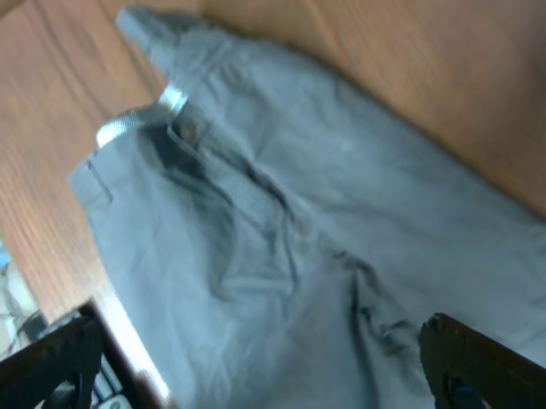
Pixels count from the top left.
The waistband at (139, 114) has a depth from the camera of 14.1 inches.
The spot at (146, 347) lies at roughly 15.1 inches from the camera.
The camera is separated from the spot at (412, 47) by 15.0 inches.
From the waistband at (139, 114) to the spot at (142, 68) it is 3.6 inches.
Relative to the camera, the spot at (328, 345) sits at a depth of 14.7 inches.
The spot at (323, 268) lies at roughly 15.0 inches from the camera.
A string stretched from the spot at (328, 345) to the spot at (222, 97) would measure 10.5 inches.
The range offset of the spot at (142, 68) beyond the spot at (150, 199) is 2.6 inches.
